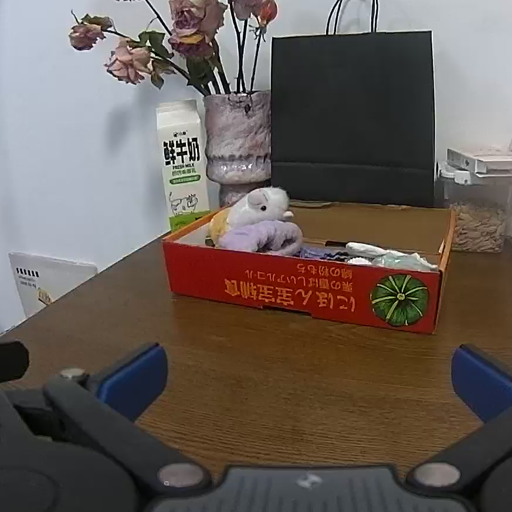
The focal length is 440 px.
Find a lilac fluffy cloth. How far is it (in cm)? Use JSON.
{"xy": [278, 237], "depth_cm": 49.4}
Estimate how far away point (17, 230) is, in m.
1.09
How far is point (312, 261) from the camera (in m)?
0.44
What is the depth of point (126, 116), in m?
0.86
